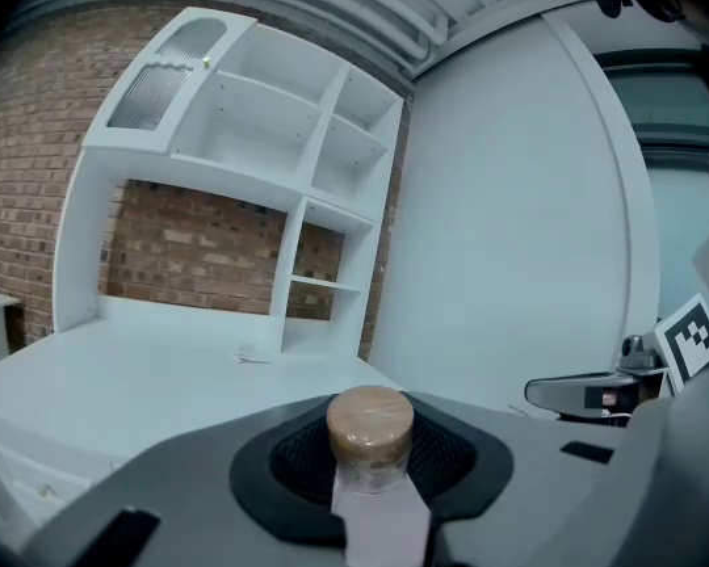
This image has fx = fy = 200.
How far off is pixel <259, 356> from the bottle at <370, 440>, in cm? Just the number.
57.1
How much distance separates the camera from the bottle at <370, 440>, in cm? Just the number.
6.8
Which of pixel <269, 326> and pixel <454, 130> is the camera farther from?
pixel <454, 130>
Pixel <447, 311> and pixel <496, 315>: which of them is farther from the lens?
pixel <447, 311>
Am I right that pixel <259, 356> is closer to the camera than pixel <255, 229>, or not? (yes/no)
Yes.
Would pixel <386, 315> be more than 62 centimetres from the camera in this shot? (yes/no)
Yes.
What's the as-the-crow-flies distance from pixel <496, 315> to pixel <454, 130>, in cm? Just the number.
97.5
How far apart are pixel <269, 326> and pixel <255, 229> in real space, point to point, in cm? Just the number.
41.2
